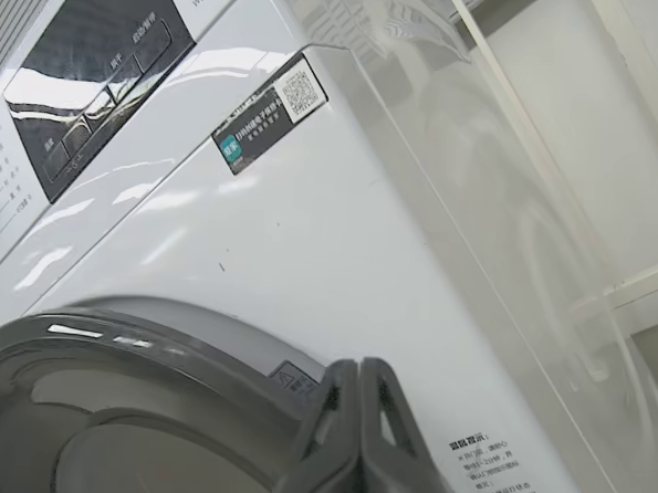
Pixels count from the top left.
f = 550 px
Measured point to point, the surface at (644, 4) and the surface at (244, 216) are 1089 mm apart.
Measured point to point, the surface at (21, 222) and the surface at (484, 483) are 347 mm apart.
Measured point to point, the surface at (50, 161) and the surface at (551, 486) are 351 mm apart.
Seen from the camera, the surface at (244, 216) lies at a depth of 294 mm.
